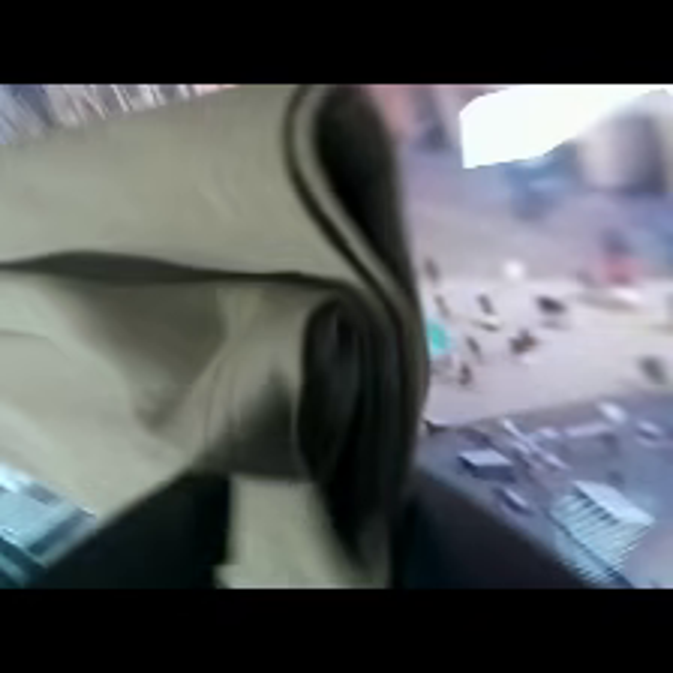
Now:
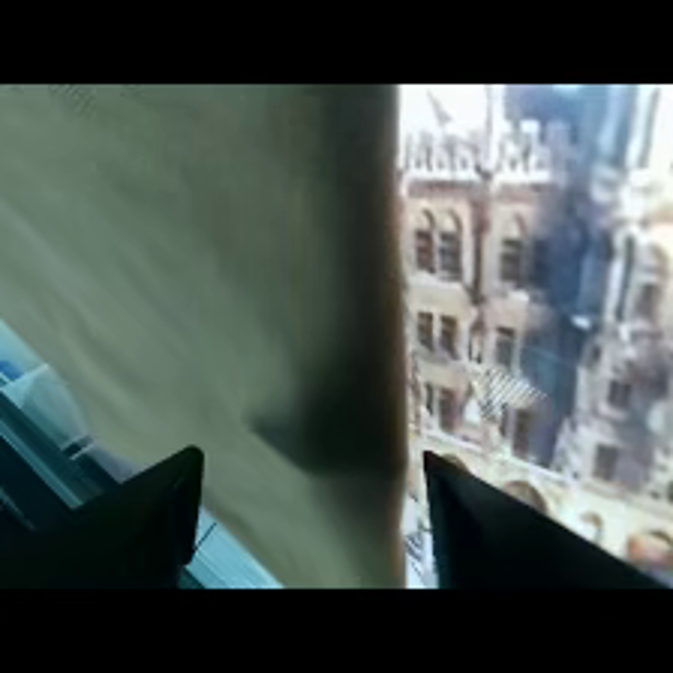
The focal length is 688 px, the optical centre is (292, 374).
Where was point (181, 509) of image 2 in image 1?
on the gripper
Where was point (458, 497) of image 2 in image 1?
on the gripper
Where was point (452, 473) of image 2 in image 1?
on the gripper
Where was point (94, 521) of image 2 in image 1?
on the gripper
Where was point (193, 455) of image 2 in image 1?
on the gripper
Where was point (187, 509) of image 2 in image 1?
on the gripper
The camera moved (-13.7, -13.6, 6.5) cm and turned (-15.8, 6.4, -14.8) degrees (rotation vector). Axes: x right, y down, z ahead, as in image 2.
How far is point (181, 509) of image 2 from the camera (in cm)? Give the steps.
Match in image 1: it moves with the camera, so can't triangulate
Depth by eye: about 14.8 cm
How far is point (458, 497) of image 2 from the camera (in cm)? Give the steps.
Match in image 1: it moves with the camera, so can't triangulate
Depth by eye: about 13.7 cm
